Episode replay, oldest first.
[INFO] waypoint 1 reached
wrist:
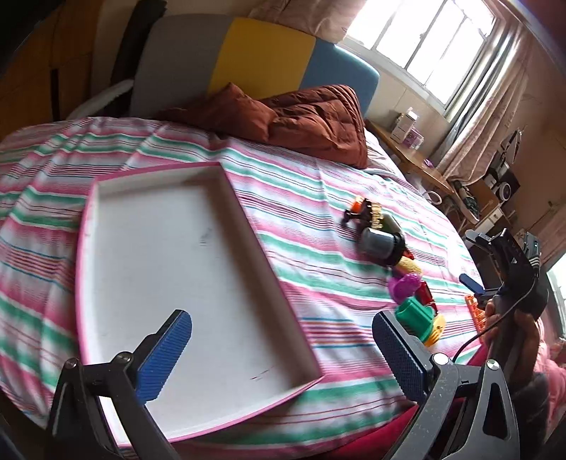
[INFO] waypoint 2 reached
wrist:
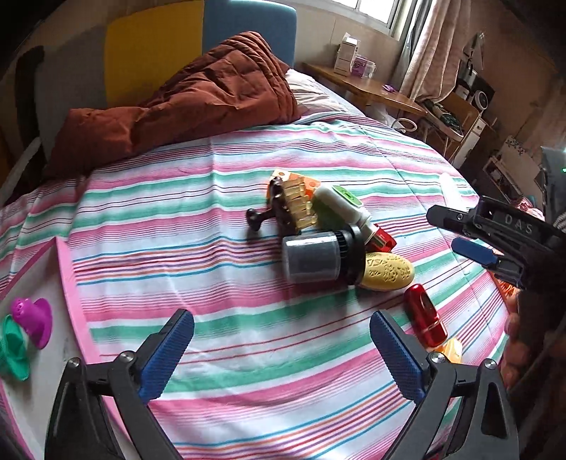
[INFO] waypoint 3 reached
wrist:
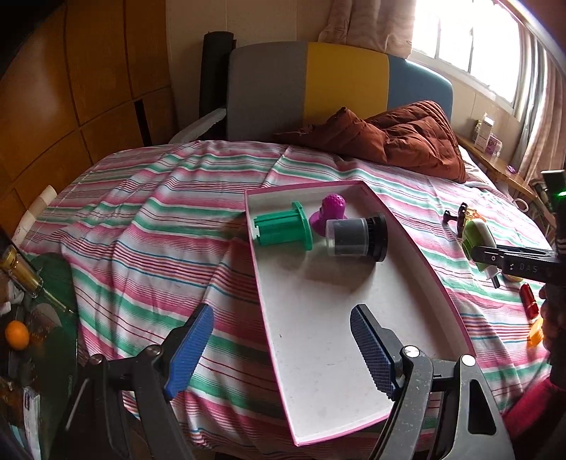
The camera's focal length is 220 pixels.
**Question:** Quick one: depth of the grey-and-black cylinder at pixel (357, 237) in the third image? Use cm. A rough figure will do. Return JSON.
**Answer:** {"result_cm": 22}

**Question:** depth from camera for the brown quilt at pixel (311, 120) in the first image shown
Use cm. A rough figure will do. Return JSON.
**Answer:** {"result_cm": 44}

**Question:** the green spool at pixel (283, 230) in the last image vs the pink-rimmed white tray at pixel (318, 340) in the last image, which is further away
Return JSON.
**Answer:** {"result": "green spool"}

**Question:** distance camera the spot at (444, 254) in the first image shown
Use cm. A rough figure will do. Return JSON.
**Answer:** {"result_cm": 46}

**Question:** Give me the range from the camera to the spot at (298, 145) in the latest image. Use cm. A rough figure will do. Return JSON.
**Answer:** {"result_cm": 46}

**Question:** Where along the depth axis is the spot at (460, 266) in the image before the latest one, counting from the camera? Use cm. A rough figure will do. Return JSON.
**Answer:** {"result_cm": 25}

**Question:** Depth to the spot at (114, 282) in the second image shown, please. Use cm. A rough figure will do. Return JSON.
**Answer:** {"result_cm": 16}

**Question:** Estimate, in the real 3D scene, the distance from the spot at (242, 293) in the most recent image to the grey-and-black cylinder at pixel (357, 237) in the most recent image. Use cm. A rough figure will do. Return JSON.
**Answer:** {"result_cm": 13}

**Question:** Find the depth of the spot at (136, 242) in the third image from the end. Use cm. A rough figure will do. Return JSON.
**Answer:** {"result_cm": 20}

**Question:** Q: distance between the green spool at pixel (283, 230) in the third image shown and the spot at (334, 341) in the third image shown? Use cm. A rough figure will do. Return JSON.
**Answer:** {"result_cm": 13}

